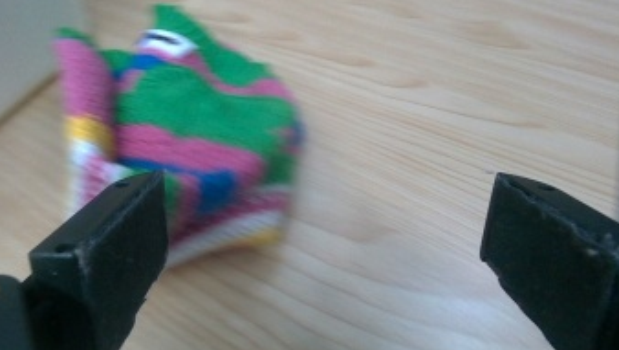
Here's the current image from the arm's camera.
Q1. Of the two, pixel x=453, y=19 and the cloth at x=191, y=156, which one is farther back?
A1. pixel x=453, y=19

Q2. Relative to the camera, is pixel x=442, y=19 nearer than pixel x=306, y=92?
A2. no

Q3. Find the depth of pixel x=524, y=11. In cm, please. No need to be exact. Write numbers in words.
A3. twenty-eight centimetres

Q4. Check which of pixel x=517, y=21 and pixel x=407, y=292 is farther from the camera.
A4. pixel x=517, y=21

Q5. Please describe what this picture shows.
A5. A crumpled, multicoloured striped fabric item lies on a light wood-grain surface, with two dark gripper fingers visible at the lower edges.

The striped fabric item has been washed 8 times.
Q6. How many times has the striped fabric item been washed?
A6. 8 times

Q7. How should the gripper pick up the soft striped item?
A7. Pinch a raised fold gently.

